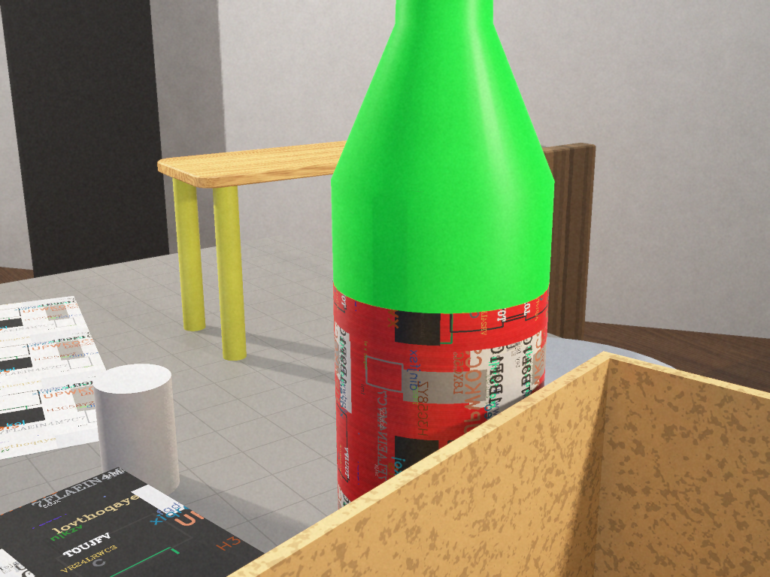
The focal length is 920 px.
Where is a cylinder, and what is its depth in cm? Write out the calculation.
Location: (137, 424)
Edge pixels: (99, 434), (174, 427)
Span in pixels = √((174 - 99)² + (434 - 427)²) = 75 px
True span ≈ 3.7 cm
Distance from the camera = focal length · true span / span in pixels = 920 · 3.7 / 75 = 45.4 cm
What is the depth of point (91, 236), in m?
3.22
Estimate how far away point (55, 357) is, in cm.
66.2
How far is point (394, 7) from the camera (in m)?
3.40
